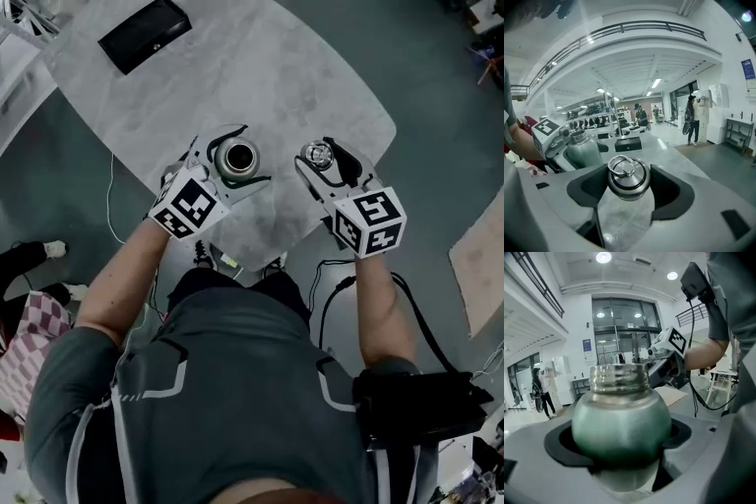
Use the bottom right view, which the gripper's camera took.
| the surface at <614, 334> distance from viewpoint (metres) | 2.97 |
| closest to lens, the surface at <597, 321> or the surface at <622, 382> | surface at <622, 382> |
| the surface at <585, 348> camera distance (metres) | 2.40 |
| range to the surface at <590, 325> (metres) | 2.32 |
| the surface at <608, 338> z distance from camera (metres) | 2.91 |
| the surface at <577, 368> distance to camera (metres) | 2.38 |
